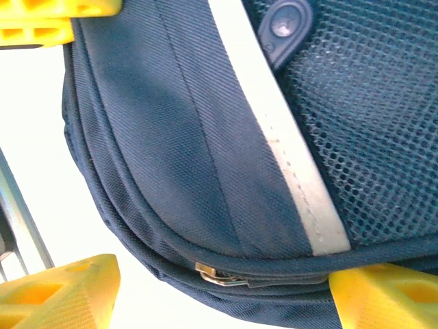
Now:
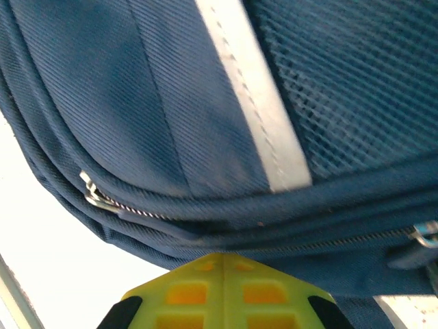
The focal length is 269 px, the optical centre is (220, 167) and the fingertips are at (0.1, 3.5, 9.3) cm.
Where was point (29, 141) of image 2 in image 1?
[102, 196]
